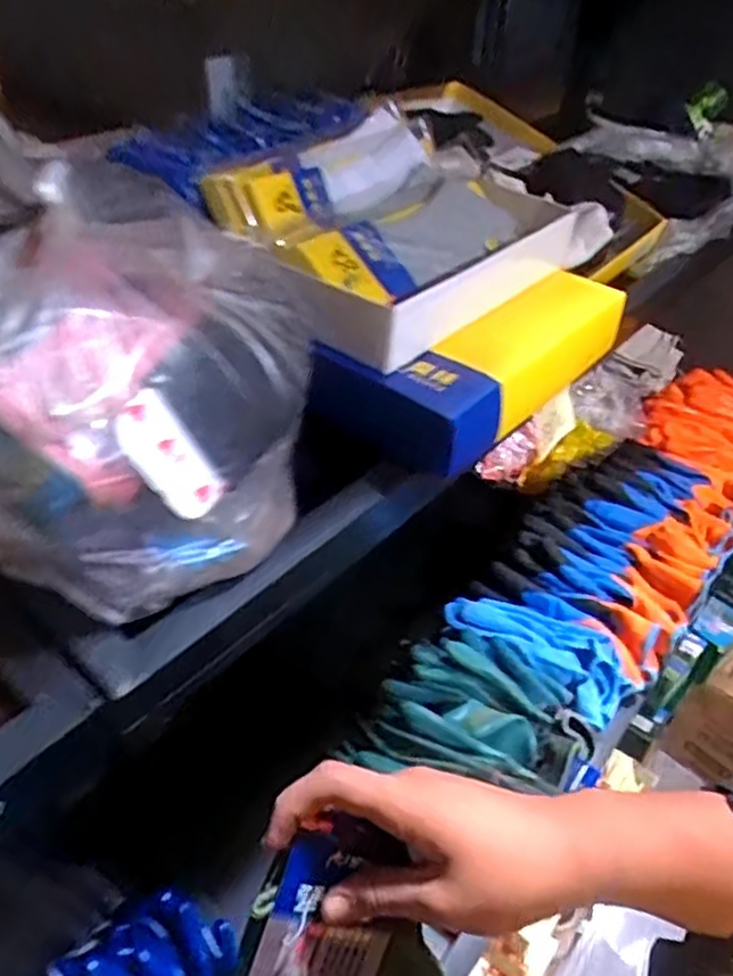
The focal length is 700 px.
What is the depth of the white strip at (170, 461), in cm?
37.4
